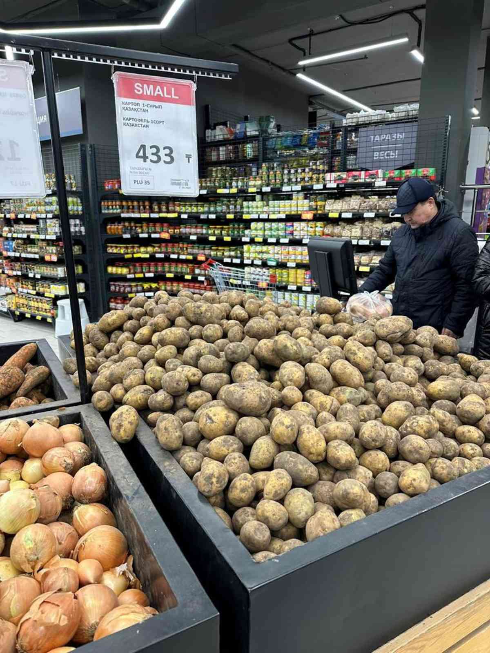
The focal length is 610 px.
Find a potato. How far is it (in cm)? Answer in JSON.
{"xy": [297, 468], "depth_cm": 122.2}
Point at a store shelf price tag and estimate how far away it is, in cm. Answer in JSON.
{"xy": [157, 134], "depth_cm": 164.6}
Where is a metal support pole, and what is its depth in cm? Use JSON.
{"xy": [65, 222], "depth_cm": 146.8}
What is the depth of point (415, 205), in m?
2.402
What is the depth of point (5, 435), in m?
1.410
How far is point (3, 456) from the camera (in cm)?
143.0
